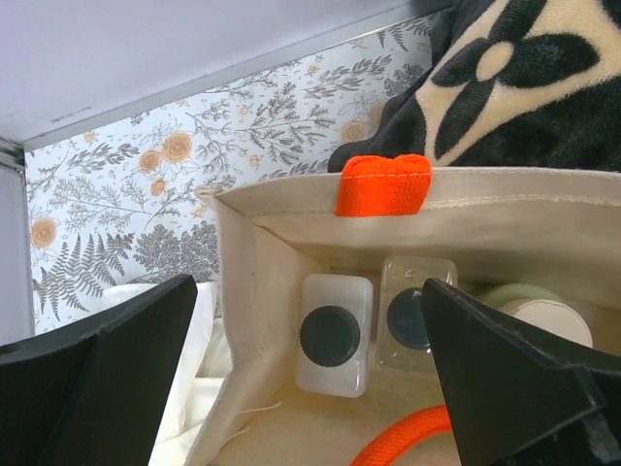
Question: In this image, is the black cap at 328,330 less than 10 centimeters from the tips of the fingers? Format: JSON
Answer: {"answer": true}

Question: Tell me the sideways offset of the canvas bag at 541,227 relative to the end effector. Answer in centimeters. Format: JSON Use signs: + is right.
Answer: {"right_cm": 12.3}

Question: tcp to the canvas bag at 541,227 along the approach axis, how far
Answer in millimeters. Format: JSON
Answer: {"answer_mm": 47}

